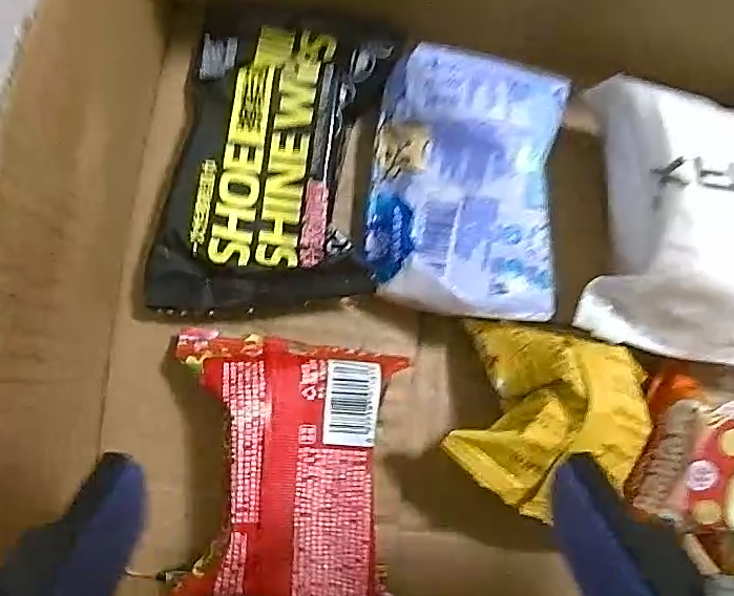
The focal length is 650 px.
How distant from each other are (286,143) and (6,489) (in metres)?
0.149

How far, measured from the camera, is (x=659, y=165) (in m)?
0.214

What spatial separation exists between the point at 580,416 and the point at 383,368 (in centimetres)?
7.0

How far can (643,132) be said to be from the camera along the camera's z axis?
0.221m

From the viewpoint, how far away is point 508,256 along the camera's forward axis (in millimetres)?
221

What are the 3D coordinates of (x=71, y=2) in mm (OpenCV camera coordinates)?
(-84, -85, 158)

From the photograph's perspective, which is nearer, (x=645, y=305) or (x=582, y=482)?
(x=582, y=482)

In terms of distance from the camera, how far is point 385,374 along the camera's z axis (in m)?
0.226

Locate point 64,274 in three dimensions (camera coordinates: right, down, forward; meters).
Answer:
(-0.094, -0.007, 0.185)

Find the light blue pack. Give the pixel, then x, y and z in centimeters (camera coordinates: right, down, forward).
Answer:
(469, 182), at (3.6, -4.0, 22.1)

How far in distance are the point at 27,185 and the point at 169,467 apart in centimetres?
12.2

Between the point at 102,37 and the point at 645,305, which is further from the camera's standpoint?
the point at 645,305

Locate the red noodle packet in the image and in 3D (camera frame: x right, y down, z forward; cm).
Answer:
(296, 474), at (-2.3, 5.8, 20.6)

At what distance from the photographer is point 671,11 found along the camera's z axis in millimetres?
215

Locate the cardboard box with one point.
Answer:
[46,160]

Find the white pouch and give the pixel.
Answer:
(706, 225)

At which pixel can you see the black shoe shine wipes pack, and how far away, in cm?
(259, 171), 22.6 cm

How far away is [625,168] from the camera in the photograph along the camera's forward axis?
0.230 metres

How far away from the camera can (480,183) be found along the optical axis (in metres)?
0.220

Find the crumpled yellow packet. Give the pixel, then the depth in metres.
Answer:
(549,424), 0.203 metres

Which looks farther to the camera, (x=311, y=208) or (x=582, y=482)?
(x=311, y=208)

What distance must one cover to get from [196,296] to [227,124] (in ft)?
0.212

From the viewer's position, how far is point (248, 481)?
0.201 meters
